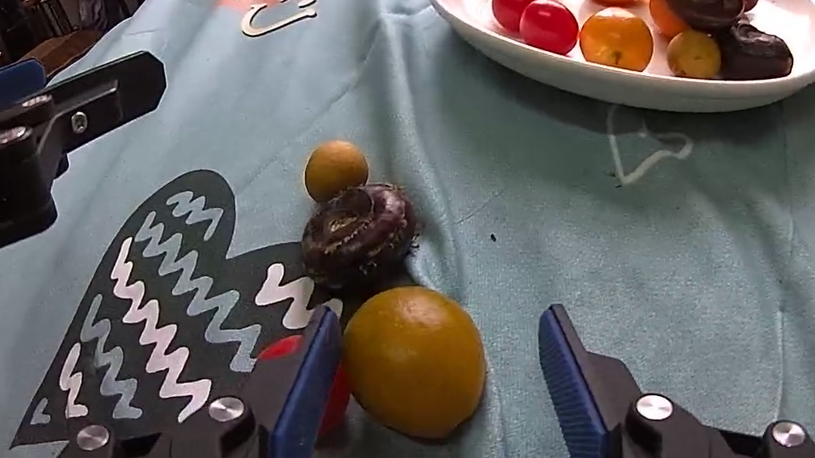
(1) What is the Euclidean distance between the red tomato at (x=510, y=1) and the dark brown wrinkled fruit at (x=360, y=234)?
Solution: Roughly 16.1 cm.
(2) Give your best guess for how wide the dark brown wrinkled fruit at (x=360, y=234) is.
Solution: Roughly 4.1 cm.
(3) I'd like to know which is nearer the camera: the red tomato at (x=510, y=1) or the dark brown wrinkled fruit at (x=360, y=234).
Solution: It's the dark brown wrinkled fruit.
